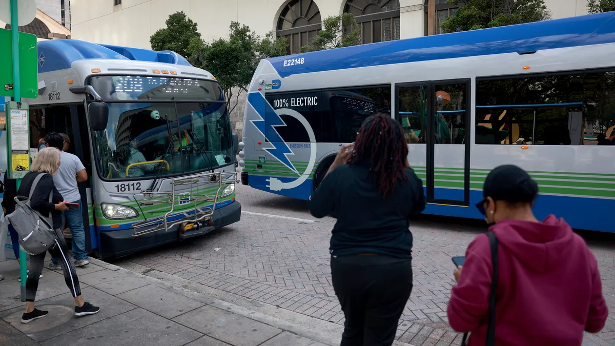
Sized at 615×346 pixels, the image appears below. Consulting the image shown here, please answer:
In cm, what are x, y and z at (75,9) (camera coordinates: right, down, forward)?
(-1989, -1403, 4194)

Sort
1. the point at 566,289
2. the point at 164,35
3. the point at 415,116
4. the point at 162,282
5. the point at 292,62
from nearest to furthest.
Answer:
the point at 566,289, the point at 162,282, the point at 415,116, the point at 292,62, the point at 164,35

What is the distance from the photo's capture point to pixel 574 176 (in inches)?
286

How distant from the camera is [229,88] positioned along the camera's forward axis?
23078mm

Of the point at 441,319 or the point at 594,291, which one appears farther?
the point at 441,319

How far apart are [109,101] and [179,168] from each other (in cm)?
133

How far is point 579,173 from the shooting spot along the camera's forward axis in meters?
7.21

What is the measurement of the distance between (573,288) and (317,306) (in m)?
3.45

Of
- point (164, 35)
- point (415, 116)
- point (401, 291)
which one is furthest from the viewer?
point (164, 35)

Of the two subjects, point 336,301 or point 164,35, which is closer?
point 336,301

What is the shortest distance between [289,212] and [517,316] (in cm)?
873

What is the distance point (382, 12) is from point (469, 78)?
16.1 m

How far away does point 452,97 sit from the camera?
27.3 feet

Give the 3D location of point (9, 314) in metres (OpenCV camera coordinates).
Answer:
(-2.89, 1.38, 4.75)

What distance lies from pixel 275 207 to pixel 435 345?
749 cm

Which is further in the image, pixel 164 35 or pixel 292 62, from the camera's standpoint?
pixel 164 35

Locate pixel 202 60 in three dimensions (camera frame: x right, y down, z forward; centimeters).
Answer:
(-491, -523, 2280)

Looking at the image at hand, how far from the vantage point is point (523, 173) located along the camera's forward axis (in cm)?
202

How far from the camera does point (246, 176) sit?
11.6 metres

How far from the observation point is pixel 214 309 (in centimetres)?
483

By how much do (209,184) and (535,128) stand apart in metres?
5.09

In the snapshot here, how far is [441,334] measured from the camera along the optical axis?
4.34 metres

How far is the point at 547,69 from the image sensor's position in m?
7.30
